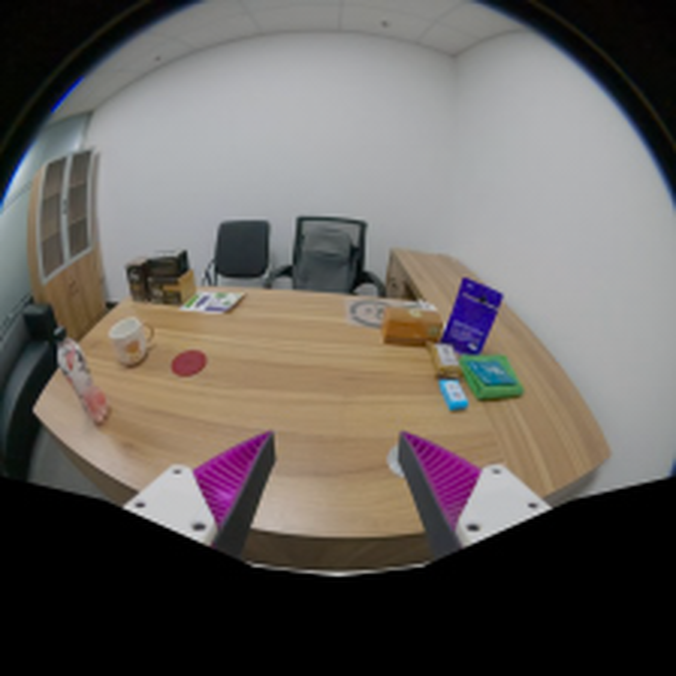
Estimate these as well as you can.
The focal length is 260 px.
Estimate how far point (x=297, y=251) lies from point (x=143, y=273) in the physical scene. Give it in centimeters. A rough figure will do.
93
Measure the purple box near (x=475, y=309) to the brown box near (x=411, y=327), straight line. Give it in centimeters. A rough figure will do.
18
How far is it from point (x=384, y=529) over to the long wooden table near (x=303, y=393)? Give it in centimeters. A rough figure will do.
30
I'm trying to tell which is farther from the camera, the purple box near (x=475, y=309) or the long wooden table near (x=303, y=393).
purple box
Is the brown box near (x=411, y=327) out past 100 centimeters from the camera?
No.
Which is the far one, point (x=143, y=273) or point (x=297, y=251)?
point (x=297, y=251)
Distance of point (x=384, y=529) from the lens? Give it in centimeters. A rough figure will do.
29
